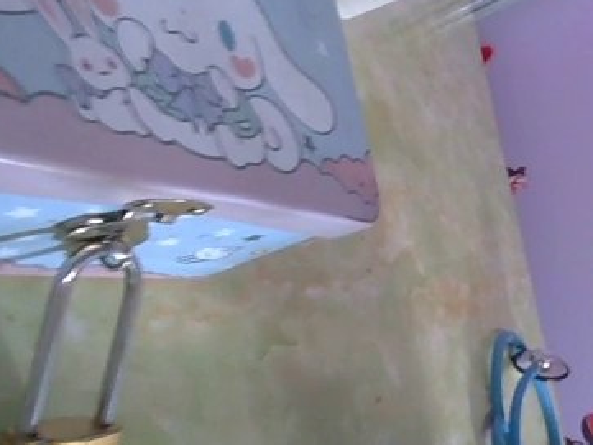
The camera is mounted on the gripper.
How much more depth does pixel (x=587, y=324) have than pixel (x=418, y=156)? -> 7.1 inches
Depth to pixel (x=347, y=340), please. -> 12.3 inches
Determine the distance from pixel (x=299, y=117) to pixel (x=587, y=324). -> 22.6 inches
Let me know whether pixel (x=265, y=155) is farther from the camera than 2.7 inches. True or false? -> True
Depth estimate for pixel (x=299, y=117), please. -> 7.4 inches
What's nearer the camera in this picture, pixel (x=398, y=63) or pixel (x=528, y=191)? -> Pixel (x=398, y=63)
